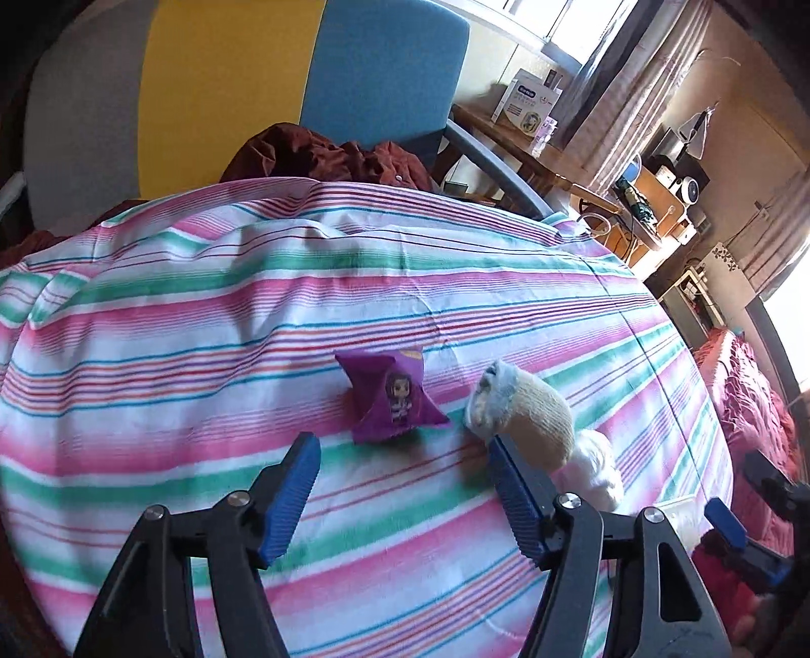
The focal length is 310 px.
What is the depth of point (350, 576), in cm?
12.8
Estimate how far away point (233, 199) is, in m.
0.228
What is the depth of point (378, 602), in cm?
12.4
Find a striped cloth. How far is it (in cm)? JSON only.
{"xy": [170, 343], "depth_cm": 15.5}
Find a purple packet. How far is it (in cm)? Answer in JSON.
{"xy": [392, 403], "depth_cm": 16.1}
